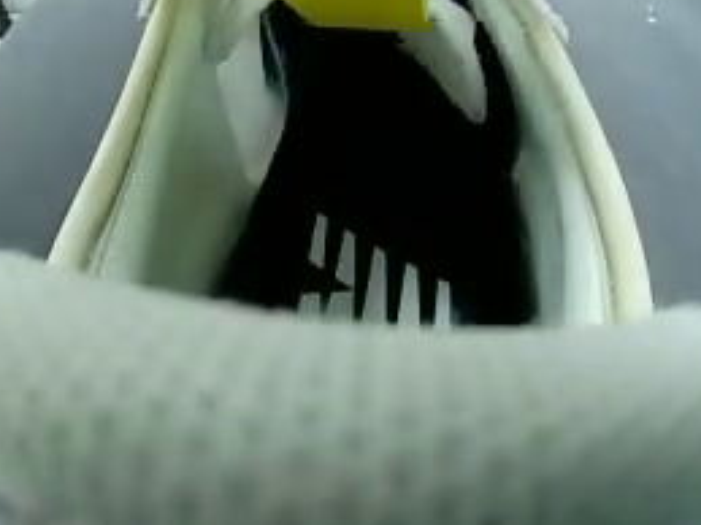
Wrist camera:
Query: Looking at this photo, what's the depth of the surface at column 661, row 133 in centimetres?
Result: 19.9
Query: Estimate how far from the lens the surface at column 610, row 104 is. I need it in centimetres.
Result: 21.0
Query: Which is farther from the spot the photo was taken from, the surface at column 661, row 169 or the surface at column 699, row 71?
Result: surface at column 699, row 71
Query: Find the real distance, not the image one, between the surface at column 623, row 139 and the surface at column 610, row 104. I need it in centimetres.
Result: 2.2
